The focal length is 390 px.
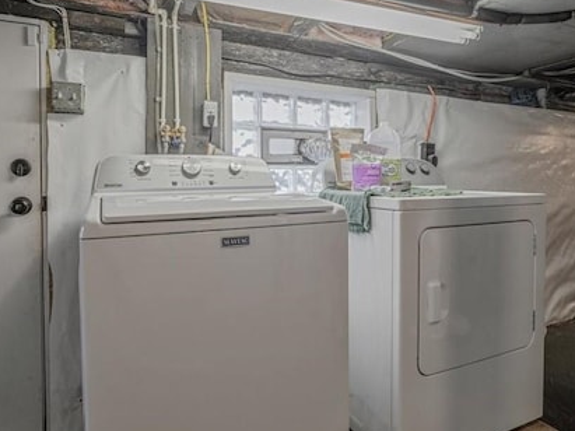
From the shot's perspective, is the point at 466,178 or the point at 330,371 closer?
the point at 330,371

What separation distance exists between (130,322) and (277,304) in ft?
1.37

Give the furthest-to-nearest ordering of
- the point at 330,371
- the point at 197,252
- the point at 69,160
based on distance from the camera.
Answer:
the point at 69,160, the point at 330,371, the point at 197,252

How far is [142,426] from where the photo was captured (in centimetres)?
113

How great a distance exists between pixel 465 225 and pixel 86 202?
1738 mm

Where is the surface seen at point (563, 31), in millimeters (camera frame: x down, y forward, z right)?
(-1082, 2169, 1618)

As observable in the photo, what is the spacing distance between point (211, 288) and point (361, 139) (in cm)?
127

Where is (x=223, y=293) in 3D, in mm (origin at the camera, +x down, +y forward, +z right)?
(223, 1180, -186)

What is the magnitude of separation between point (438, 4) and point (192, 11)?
4.14 ft

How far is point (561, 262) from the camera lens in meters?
3.43

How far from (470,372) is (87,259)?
1516mm

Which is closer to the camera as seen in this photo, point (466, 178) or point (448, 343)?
point (448, 343)

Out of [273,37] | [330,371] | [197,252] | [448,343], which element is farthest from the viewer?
[273,37]

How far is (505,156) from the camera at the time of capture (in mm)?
3156

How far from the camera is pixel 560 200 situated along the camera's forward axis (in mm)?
3426

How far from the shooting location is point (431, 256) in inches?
60.7

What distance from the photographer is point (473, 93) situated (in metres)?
3.16

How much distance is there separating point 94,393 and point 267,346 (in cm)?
48

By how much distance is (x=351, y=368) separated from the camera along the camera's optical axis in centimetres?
181

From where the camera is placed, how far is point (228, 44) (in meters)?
2.24

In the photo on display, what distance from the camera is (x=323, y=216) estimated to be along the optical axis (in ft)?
4.25

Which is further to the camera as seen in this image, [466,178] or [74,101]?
[466,178]

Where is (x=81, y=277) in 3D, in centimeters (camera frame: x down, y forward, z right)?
(16, 106, -53)
